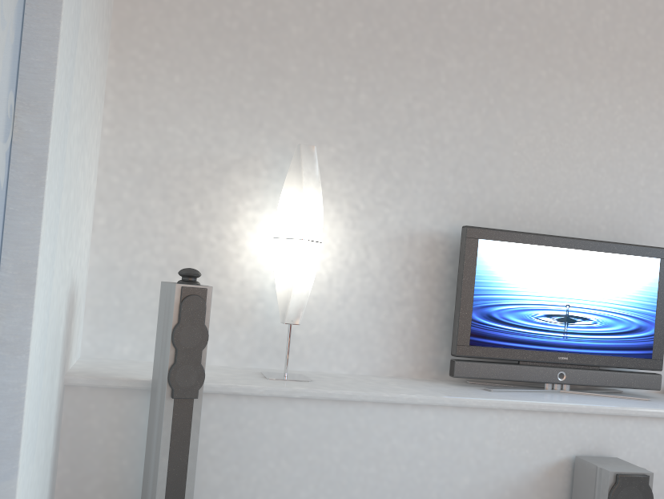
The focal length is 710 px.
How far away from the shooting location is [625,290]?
4.33 meters

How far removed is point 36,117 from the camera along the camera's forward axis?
2.11 metres

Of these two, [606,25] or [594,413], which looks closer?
[594,413]

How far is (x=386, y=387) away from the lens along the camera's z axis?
12.3ft

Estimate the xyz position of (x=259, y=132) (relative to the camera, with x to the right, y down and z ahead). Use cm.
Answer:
(-41, -66, 406)

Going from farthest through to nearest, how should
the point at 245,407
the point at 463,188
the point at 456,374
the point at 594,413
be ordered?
1. the point at 463,188
2. the point at 456,374
3. the point at 594,413
4. the point at 245,407

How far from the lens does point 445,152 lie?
4.33 meters

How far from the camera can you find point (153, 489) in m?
3.01

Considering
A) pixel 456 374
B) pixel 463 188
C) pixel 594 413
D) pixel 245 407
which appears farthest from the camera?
pixel 463 188

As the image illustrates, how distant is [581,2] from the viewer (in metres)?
4.57

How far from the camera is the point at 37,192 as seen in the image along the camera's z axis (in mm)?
2102

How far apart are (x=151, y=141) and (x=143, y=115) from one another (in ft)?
0.49

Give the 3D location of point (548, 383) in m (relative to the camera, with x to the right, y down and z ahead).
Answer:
(1.27, 0.78, 4.20)

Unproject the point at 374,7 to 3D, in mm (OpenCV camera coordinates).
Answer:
(249, -1422, 4241)

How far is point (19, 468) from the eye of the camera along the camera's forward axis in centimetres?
207

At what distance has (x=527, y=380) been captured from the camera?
164 inches

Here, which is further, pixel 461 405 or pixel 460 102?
pixel 460 102

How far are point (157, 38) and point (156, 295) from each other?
4.65 feet

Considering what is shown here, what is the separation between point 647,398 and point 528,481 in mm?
1002

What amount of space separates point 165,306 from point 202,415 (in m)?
0.63

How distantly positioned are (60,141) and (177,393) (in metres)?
1.17

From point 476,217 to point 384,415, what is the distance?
1.44m

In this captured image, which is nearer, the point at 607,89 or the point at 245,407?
the point at 245,407
